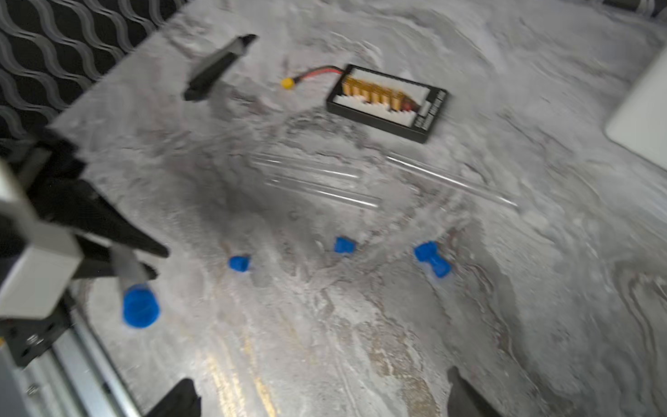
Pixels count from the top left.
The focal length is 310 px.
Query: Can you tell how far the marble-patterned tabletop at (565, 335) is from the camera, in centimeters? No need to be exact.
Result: 27
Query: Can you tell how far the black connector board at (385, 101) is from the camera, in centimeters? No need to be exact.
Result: 40
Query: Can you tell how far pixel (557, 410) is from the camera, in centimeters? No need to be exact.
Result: 25
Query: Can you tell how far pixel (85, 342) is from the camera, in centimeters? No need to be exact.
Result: 34
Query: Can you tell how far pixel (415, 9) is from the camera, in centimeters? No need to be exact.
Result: 49
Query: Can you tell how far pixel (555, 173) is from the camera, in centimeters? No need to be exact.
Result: 34
